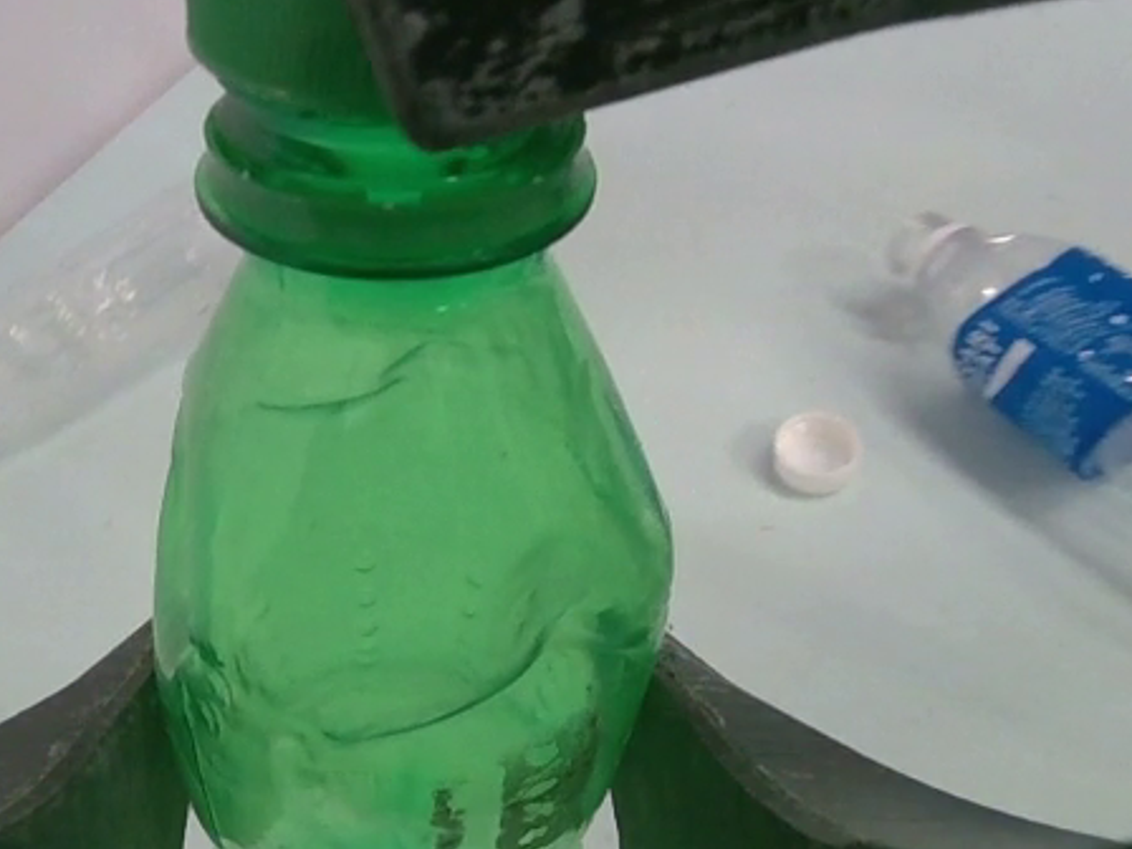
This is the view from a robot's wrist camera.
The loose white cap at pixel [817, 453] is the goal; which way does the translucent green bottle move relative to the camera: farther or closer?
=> Farther
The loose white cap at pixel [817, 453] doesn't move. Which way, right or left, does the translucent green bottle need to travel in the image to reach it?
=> Right
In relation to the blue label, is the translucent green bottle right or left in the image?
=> Left
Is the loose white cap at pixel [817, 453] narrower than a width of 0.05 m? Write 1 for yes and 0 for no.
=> 1
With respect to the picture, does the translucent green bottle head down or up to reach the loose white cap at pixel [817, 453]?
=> Up
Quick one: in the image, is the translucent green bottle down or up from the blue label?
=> Down
